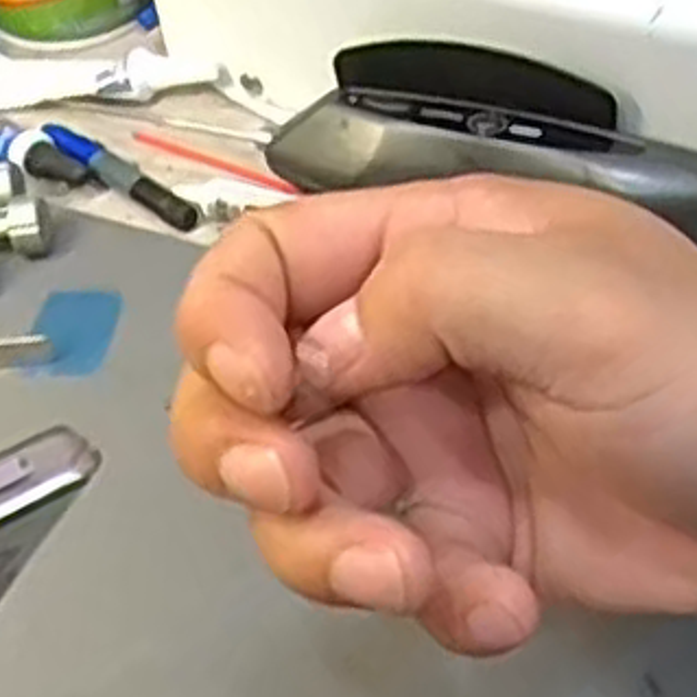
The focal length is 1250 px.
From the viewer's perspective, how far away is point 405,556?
18.7 cm

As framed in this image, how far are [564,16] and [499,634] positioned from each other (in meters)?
0.210

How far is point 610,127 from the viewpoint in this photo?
35.7 centimetres

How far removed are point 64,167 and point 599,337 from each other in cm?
26.1

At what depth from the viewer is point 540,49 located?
36.0 cm

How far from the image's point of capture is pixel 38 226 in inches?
14.76

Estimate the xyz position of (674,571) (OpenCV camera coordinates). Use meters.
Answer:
(0.057, 0.039, 0.218)

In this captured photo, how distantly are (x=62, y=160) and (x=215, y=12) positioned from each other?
7.1cm

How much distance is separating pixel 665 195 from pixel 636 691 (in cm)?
13.9

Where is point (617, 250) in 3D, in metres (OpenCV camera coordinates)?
(0.042, -0.015, 0.190)

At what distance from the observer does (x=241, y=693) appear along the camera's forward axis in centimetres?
27.8

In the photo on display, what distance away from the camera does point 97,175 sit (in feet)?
1.337

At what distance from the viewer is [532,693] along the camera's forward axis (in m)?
0.269

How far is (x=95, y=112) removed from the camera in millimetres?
434

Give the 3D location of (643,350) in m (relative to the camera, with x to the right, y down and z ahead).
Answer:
(0.044, 0.000, 0.183)

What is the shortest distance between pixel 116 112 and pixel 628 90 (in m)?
0.178

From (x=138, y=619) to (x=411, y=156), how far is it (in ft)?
0.485

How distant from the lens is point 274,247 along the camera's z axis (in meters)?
0.213
